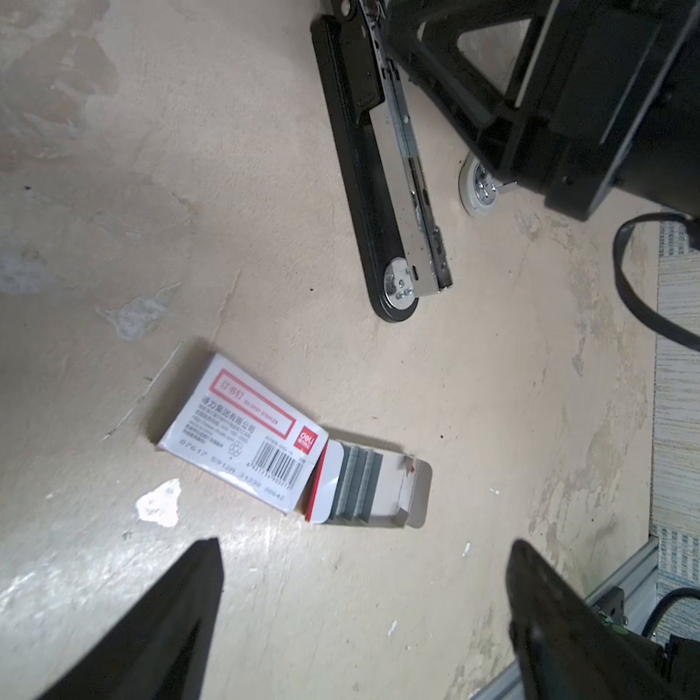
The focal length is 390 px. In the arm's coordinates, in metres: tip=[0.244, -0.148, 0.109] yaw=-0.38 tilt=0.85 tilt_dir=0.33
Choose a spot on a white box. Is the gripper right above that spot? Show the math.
White box: at (241, 433)
Where the gripper would land: (216, 480)
Error right in the picture ≈ 0.010 m
Error up in the picture ≈ 0.016 m
Picture right, in the arm's axes = (cos(yaw), sin(yaw)) = (cos(-0.38), sin(-0.38)) = (0.929, -0.371)
Picture up, in the arm's axes = (-sin(yaw), cos(yaw)) = (0.371, 0.929)
Move = error right × picture right + error up × picture up = 0.010 × (0.929, -0.371) + 0.016 × (0.371, 0.929) = (0.015, 0.011) m
Target = tip + move = (0.244, -0.148) + (0.015, 0.011) = (0.259, -0.137) m
Length of the move = √(0.015² + 0.011²) = 0.019 m
Lined up (within 0.02 m)? 0.019 < 0.02, so yes
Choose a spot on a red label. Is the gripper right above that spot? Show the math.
Red label: at (307, 436)
Where the gripper would land: (216, 480)
Error right in the picture ≈ 0.043 m
Error up in the picture ≈ 0.011 m
Picture right, in the arm's axes = (cos(yaw), sin(yaw)) = (cos(-0.38), sin(-0.38)) = (0.929, -0.371)
Picture up, in the arm's axes = (-sin(yaw), cos(yaw)) = (0.371, 0.929)
Move = error right × picture right + error up × picture up = 0.043 × (0.929, -0.371) + 0.011 × (0.371, 0.929) = (0.044, -0.006) m
Target = tip + move = (0.244, -0.148) + (0.044, -0.006) = (0.288, -0.154) m
Length of the move = √(0.044² + (-0.006)²) = 0.044 m
Lined up (within 0.02 m)? 0.044 ≥ 0.02, so no
